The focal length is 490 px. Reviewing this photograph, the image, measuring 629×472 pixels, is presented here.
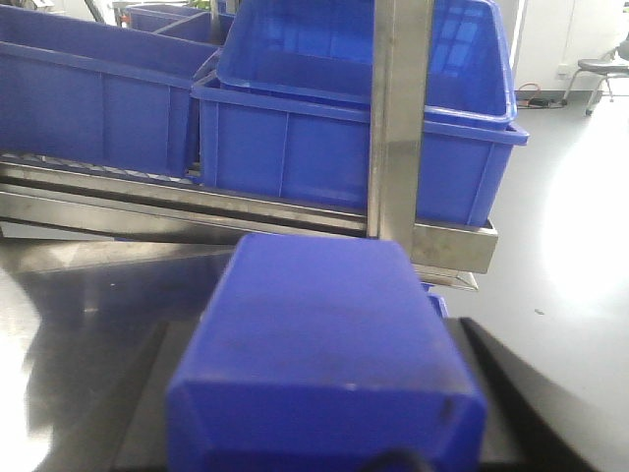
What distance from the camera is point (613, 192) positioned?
2642 mm

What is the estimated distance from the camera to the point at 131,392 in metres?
0.09

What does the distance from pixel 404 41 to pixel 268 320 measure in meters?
0.54

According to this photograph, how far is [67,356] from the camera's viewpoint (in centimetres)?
47.1

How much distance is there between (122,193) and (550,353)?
1360mm

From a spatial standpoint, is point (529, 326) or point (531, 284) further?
point (531, 284)

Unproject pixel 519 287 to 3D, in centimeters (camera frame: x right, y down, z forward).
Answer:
(77.7, 25.8, 184.7)

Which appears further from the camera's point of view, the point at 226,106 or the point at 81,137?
the point at 81,137

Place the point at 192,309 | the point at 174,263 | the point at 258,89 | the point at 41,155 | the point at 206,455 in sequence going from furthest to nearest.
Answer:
the point at 41,155, the point at 258,89, the point at 174,263, the point at 192,309, the point at 206,455

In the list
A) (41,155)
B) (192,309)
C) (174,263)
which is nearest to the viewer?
(192,309)

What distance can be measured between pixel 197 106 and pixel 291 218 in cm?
23.5

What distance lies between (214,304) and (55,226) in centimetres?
71.3

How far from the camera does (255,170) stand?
727 mm

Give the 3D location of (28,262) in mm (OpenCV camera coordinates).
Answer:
(-372, 56, 643)

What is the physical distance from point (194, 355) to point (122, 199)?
709 millimetres

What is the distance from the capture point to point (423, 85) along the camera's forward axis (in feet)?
1.88

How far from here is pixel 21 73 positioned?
28.34 inches

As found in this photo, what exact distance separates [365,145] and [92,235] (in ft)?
1.36

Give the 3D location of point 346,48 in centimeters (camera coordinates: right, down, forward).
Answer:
(6.4, -33.1, 94.8)

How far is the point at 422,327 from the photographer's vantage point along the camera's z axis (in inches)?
3.21

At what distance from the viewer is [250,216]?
28.53 inches

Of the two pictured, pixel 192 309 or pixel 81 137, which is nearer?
pixel 192 309

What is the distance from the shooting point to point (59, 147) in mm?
775
